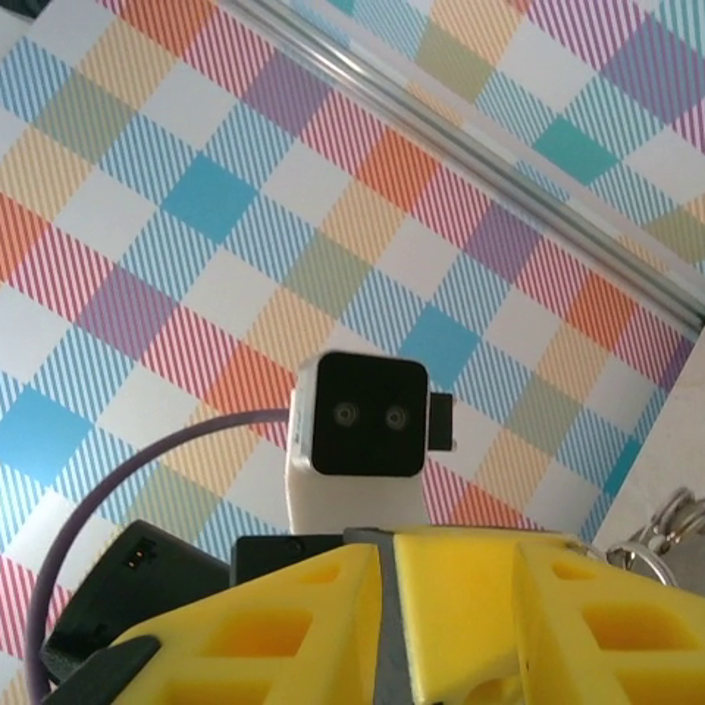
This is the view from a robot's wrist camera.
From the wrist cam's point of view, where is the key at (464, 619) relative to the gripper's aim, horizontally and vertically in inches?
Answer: right: 0.2 inches, down: 1.0 inches
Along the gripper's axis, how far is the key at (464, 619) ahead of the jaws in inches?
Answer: around 0.4 inches
